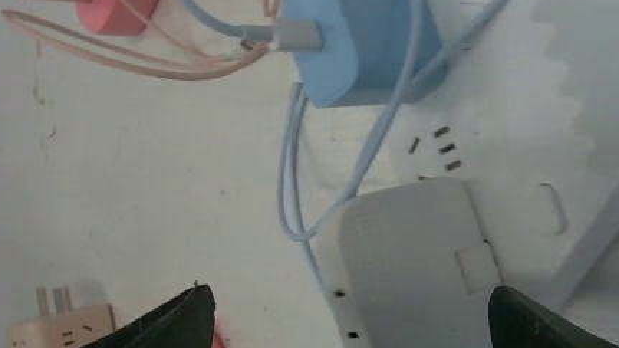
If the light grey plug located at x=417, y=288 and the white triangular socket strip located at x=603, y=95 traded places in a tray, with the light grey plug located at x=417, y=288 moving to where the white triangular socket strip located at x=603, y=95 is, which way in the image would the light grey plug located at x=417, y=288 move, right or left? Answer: Right.
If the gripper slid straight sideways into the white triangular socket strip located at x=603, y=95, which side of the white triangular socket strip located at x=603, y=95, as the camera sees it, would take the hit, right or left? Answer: Left.
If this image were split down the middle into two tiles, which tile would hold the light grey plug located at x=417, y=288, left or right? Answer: Right.
